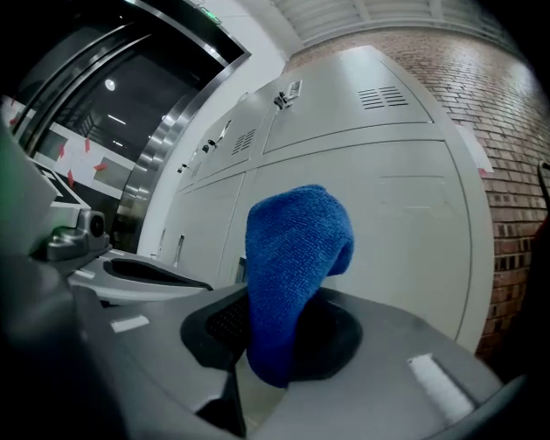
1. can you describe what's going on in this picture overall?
a wide-angle view from a gripper shows its grey jaws with a fuzzy blue cloth between them. behind it are pale grey metal cabinets with vents and keys hanging from the locks. there's a brick wall on the right and dark glass with a metal frame on the left.
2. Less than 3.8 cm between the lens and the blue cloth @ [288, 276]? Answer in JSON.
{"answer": false}
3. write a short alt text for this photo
a gripper holds a blue cloth in front of pale metal cabinets next to a brick wall.
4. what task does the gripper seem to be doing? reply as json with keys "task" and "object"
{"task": "holding a cloth, possibly to wipe something", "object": "blue cloth"}
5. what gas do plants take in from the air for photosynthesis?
carbon dioxide
